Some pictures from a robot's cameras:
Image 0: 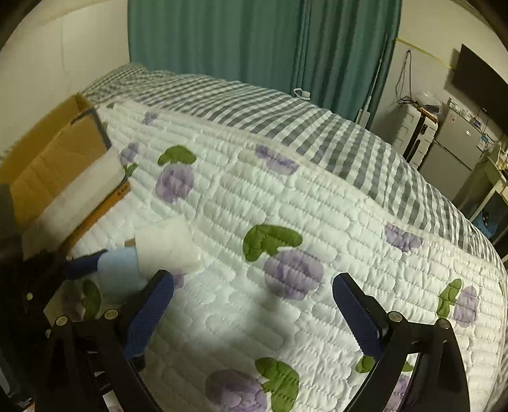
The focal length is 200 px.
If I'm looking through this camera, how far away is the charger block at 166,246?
6.0 inches
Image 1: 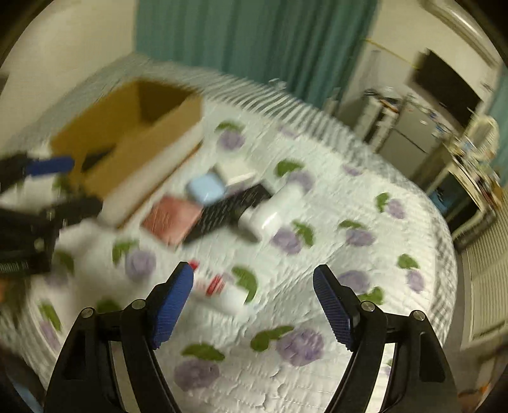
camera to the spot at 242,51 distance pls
52.2 inches
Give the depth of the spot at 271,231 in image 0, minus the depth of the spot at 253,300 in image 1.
-2.3 inches
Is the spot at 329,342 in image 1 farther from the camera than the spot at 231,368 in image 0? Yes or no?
yes
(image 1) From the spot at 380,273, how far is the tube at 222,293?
7.9 inches
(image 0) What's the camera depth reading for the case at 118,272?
5.5 inches
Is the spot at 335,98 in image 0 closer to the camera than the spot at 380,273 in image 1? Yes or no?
no
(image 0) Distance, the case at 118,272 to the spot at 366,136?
13.6 inches
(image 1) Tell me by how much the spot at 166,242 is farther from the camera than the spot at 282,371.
4.1 inches
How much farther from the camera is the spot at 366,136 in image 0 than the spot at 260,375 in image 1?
5.3 inches
